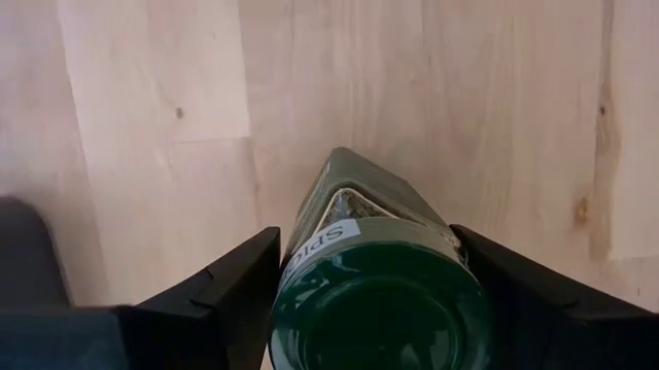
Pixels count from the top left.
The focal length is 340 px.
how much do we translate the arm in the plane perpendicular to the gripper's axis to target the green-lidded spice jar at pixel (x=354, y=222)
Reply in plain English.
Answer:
5 mm to the left and 24 mm up to line up with the green-lidded spice jar at pixel (x=354, y=222).
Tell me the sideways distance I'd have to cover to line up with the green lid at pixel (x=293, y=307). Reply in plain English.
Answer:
It's 17 mm to the left.
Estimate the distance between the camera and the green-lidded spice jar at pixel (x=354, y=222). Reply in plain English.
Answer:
About 71 mm from the camera.
